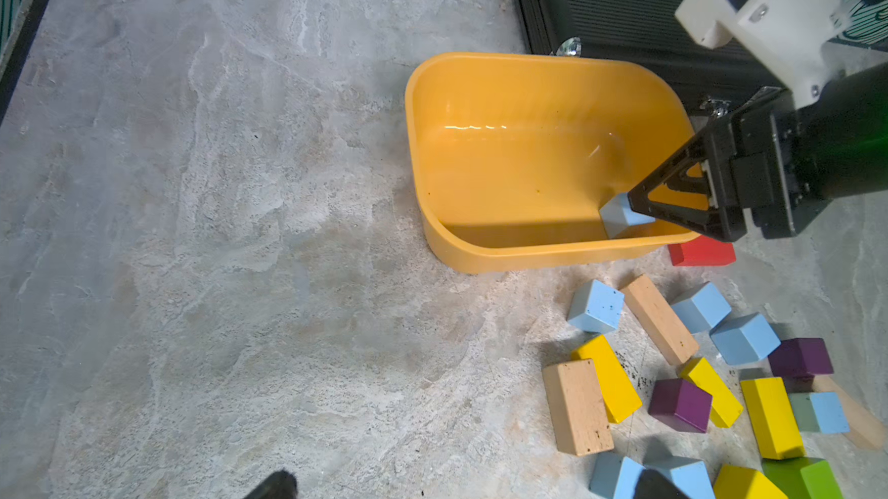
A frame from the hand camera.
Is the gripper going to be short of the yellow bin at (x=536, y=134) even after moving 60 cm in the direction it points? Yes or no?
Answer:
No.
Is the gripper going to be short of the blue cube at (x=745, y=338) even after moving 7 cm in the direction it points? Yes or no?
Answer:
Yes.
Test item: indicate whether the yellow bin at (x=536, y=134) is located left or right of the gripper.
Answer:
Right.
Is the blue cube at (x=745, y=338) on the left or right of the gripper as seen in the photo?
Answer:
Right.
